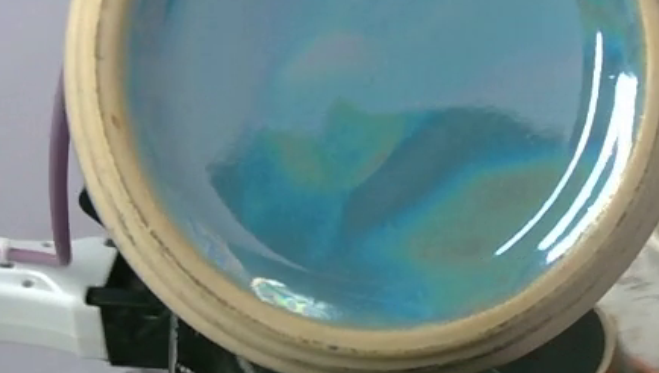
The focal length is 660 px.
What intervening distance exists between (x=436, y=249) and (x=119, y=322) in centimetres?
32.8

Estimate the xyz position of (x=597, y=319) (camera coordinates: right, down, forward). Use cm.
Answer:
(18.1, 9.0, 42.5)

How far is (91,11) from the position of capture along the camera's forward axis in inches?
3.44

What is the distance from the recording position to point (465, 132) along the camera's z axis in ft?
0.290

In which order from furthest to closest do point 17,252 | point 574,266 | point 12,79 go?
point 12,79 > point 17,252 > point 574,266

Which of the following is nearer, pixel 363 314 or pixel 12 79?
pixel 363 314

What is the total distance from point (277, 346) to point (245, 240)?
0.049 feet

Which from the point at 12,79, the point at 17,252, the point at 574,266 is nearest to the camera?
the point at 574,266

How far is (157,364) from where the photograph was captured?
39.5 cm

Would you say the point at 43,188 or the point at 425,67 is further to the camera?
the point at 43,188

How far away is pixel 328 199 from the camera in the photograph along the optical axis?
0.090 m

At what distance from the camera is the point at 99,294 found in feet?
1.248

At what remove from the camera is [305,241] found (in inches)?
3.55

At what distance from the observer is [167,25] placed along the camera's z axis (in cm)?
9.1

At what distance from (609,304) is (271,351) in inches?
22.27

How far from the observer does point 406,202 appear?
89 mm

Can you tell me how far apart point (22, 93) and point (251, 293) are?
0.739m

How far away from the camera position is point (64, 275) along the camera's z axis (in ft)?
1.283

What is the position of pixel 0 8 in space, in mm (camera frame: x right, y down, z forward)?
(-334, -180, 713)

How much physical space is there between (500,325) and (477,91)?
0.103 ft

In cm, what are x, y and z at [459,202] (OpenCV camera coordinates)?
(1.8, 0.2, 8.8)

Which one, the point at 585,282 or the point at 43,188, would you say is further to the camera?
the point at 43,188

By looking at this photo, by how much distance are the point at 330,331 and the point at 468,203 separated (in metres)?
0.025
